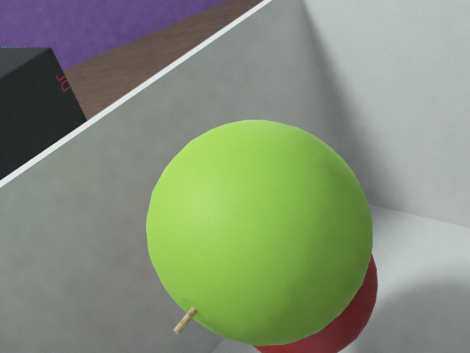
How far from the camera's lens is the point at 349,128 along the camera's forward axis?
1.455 feet

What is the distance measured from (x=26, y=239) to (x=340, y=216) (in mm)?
159

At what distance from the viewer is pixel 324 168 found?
21.7 centimetres

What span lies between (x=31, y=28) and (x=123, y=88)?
0.793m

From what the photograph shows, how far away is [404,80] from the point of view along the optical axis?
0.388 metres

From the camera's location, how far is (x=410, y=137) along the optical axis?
41.1 cm

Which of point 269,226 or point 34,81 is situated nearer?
point 269,226

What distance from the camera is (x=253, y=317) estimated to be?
213 millimetres

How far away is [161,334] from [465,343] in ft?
0.542

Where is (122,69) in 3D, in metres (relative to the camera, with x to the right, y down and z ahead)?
(-0.583, -0.552, 3.408)

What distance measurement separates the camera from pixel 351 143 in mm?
451

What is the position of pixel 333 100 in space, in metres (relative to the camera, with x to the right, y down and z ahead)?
(0.066, -0.050, 0.438)

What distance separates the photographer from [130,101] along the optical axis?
1.084ft

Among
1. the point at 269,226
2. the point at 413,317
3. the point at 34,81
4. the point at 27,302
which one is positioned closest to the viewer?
the point at 269,226

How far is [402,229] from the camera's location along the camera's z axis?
17.39 inches

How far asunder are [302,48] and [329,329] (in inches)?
7.78

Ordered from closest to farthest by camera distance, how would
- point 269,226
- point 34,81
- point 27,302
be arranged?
point 269,226 < point 27,302 < point 34,81

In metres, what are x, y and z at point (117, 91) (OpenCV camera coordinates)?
(-0.565, -0.407, 3.162)

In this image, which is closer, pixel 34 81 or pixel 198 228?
pixel 198 228

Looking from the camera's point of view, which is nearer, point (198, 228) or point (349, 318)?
point (198, 228)

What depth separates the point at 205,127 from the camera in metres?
0.369

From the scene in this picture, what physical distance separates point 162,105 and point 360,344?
0.173m

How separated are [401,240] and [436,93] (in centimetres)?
10.5
